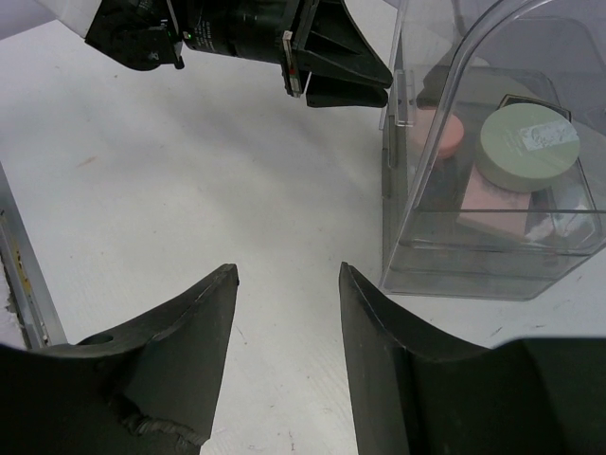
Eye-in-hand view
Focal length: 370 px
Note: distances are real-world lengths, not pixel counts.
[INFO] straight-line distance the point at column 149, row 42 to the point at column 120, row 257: 242 millimetres
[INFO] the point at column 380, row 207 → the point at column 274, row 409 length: 258 millimetres
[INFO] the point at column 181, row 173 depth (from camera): 504 millimetres
